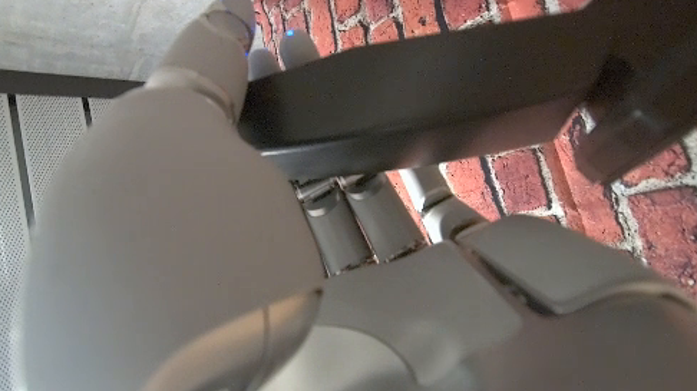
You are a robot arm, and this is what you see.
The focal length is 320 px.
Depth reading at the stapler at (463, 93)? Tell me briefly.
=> 0.101 m, roughly.
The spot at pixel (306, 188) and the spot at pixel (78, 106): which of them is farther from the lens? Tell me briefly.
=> It's the spot at pixel (78, 106).
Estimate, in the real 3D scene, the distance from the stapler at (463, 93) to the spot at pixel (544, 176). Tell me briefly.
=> Around 0.460 m, point to point.
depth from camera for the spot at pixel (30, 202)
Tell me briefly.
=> Maybe 0.861 m.
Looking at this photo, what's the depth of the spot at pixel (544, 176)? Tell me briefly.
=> I'd estimate 0.493 m.
